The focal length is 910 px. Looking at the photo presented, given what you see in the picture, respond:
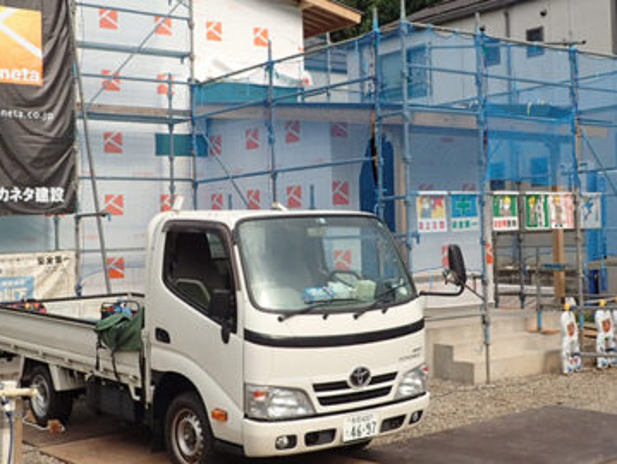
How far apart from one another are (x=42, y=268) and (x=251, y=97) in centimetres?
456

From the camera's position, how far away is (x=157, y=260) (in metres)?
7.01

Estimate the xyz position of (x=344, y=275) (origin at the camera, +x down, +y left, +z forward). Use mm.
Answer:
(326, -261, 6820)

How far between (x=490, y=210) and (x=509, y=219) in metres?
0.36

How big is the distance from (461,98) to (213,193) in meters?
4.27

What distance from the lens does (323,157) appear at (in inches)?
574

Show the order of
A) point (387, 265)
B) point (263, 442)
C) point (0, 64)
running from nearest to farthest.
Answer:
1. point (263, 442)
2. point (387, 265)
3. point (0, 64)

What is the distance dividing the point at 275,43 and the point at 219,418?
1180cm

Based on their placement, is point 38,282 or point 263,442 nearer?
point 263,442

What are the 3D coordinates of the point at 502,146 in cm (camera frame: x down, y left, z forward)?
(-129, -294, 1430)

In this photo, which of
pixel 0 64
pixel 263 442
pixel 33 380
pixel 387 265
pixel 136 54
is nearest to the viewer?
pixel 263 442

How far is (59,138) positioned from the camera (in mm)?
12136

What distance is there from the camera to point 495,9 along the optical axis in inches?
943

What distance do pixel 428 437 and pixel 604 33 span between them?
15.9 meters

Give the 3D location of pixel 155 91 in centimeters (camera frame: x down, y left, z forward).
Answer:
(-223, 245, 1448)

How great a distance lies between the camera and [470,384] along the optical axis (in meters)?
10.5

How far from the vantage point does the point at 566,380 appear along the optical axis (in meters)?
10.9

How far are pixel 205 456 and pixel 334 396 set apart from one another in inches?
41.2

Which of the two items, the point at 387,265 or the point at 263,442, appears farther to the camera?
the point at 387,265

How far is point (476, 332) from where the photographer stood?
1146cm

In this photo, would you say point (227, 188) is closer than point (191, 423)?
No

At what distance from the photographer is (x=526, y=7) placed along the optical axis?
23.4 metres

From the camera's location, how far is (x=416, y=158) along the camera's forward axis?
14886 millimetres
